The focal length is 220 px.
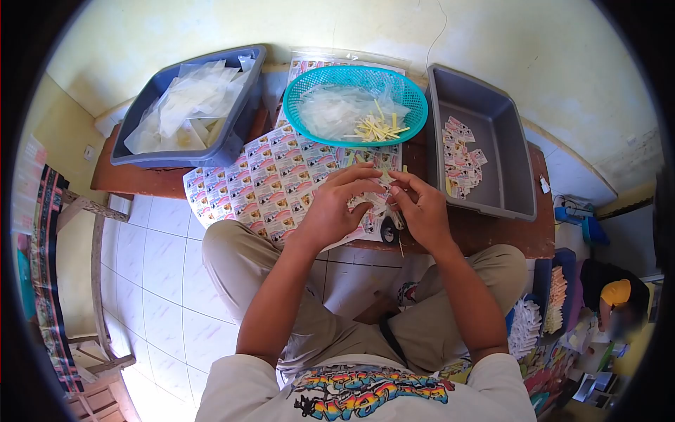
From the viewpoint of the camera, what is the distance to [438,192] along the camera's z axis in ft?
1.04

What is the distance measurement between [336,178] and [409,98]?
32.4 cm

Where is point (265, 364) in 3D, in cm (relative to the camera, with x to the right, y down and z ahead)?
(-11.6, 22.3, 26.0)

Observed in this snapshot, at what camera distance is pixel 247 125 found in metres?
0.49

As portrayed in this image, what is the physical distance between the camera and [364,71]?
47.9 centimetres

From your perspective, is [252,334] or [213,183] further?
[213,183]

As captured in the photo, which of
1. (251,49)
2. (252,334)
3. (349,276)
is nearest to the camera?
(252,334)

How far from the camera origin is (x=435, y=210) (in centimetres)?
30.5

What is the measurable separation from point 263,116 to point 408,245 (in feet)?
1.67

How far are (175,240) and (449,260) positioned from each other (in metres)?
0.99

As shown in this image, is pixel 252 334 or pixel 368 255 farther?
pixel 368 255

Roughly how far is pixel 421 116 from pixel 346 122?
0.553 feet

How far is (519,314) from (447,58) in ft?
3.37

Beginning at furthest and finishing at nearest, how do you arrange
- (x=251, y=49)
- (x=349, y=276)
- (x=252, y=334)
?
(x=349, y=276) → (x=251, y=49) → (x=252, y=334)

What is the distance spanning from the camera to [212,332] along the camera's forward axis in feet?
2.20

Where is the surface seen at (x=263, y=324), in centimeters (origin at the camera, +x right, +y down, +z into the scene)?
(-12.2, 16.5, 29.4)

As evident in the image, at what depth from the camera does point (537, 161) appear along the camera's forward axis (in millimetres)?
526

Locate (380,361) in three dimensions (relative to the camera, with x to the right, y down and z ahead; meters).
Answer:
(0.080, 0.287, 0.363)

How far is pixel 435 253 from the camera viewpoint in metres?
0.31

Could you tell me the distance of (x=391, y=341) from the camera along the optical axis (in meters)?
0.43

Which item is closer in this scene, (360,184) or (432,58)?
(360,184)

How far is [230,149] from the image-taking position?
1.568 ft

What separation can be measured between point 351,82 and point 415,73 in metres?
0.20
